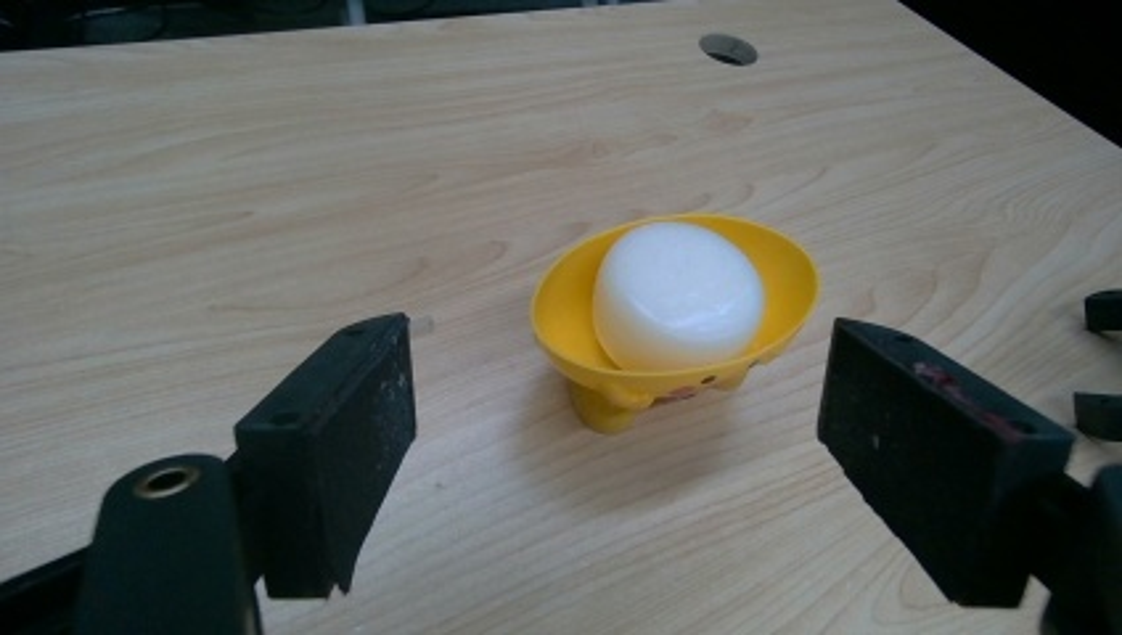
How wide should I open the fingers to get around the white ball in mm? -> 64 millimeters
